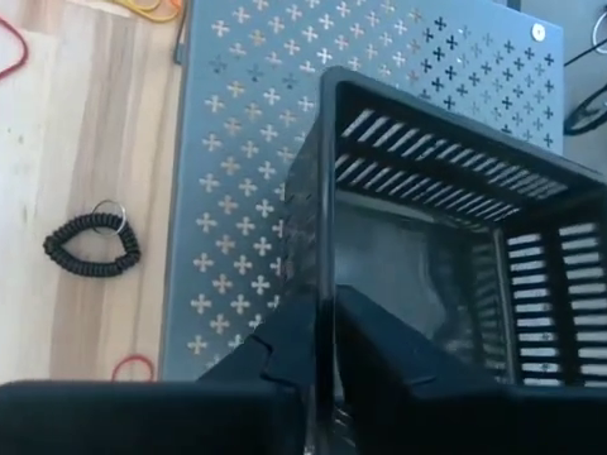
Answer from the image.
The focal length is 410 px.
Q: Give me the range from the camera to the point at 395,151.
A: 159 mm.
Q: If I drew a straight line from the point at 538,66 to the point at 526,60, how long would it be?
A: 9 mm.
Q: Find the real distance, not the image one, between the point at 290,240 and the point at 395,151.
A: 54 mm.
